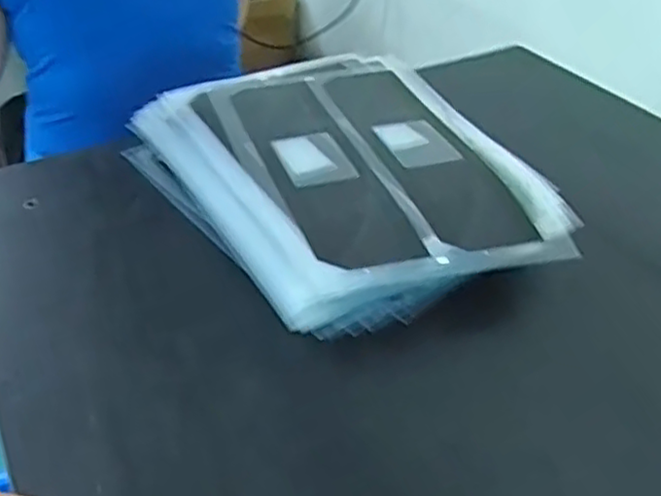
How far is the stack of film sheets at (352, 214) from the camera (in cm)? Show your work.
Edge pixels: (164, 196), (564, 196)
True size: about 33.3 cm
Size in the image = 564 - 164 = 400 px
Focal length: about 720 px
Distance from the camera = focal length * true size / size in the image = 720 * 33.3 / 400 = 59.9 cm
